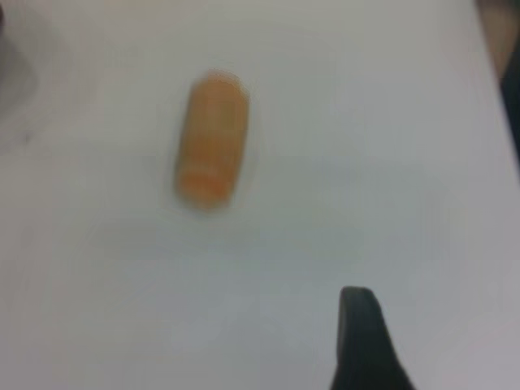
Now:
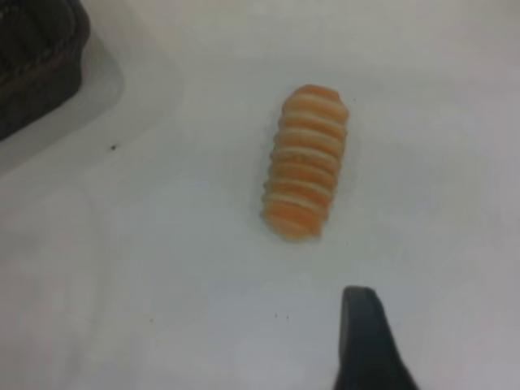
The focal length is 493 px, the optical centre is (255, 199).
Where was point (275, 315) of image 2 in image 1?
[191, 277]
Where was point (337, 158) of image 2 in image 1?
[242, 137]
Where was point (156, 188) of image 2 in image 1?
[71, 172]
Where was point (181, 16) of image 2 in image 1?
[94, 25]
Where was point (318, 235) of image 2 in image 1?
[227, 203]
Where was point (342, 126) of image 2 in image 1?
[245, 109]
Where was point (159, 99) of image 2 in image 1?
[73, 95]
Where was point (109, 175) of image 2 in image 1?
[22, 162]
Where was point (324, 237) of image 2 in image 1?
[234, 207]
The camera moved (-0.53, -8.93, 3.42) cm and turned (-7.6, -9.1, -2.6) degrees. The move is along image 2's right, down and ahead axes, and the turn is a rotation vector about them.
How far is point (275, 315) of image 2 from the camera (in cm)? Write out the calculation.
In image 1: (191, 277)
Lens distortion: small
Without the rotation = (191, 277) rotated by (7.6, 9.1, 2.6) degrees = (268, 209)
Disparity in y = 209 - 315 = -106 px
Pixels from centre = 209 - 199 = 10 px
Depth = (focal length × move down - pixels from centre × move ahead) / disparity = (493 × (-8.93) - 10 × 3.42) / (-106) = (-4402.49 - 34.2) / (-106) = -4436.69 / (-106) = 41.9 cm
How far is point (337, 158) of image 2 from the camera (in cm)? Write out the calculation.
In image 1: (242, 137)
Lens distortion: small
Without the rotation = (242, 137) rotated by (7.6, 9.1, 2.6) degrees = (326, 69)
Disparity in y = 69 - 158 = -89 px
Pixels from centre = 69 - 199 = -130 px
Depth = (focal length × move down - pixels from centre × move ahead) / disparity = (493 × (-8.93) - (-130) × 3.42) / (-89) = (-4402.49 - (-444.6)) / (-89) = -3957.89 / (-89) = 44.5 cm
